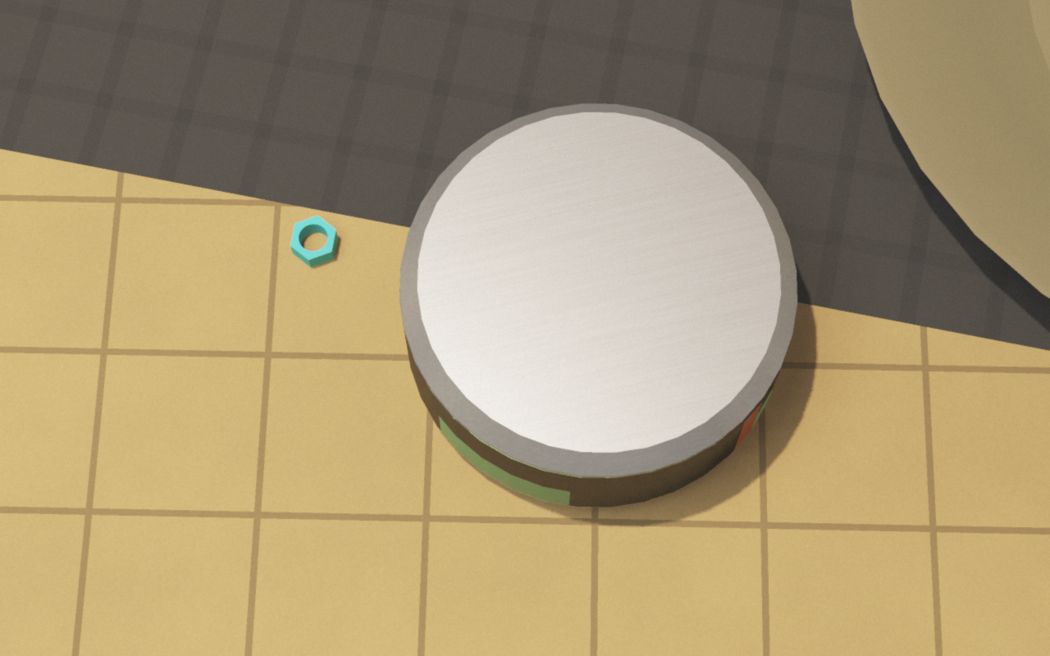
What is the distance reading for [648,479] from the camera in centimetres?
41.6

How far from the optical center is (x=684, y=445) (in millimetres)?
410

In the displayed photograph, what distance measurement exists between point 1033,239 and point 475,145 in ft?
0.410

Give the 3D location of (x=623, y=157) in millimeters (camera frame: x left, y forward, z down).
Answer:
(-21, 429, -37)

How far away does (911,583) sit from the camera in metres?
0.435

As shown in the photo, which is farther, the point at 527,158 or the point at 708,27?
the point at 708,27

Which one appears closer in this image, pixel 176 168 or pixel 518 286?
pixel 518 286

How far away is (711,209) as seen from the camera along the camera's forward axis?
0.425m

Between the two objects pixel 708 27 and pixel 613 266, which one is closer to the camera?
pixel 613 266

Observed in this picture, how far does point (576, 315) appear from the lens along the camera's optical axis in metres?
0.417

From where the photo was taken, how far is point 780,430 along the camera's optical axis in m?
0.446

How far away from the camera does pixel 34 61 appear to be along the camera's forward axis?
475 millimetres

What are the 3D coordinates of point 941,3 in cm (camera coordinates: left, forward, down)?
(-9.8, 46.6, -7.6)

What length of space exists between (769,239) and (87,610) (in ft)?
0.552

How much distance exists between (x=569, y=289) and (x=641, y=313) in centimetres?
1.6

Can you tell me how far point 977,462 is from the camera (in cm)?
44.4

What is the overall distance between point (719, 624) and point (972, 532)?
0.197 feet
